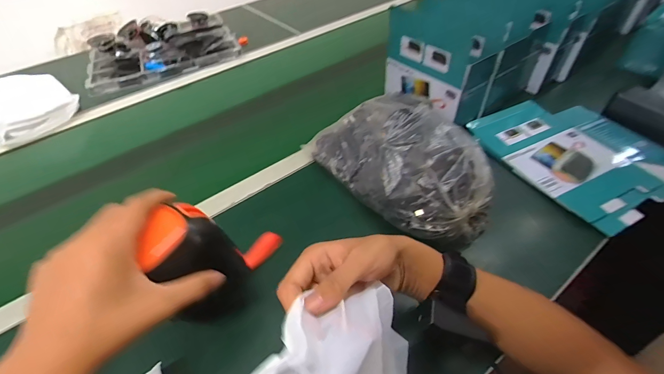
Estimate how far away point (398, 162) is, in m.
0.438
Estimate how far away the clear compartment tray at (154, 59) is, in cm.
94.0
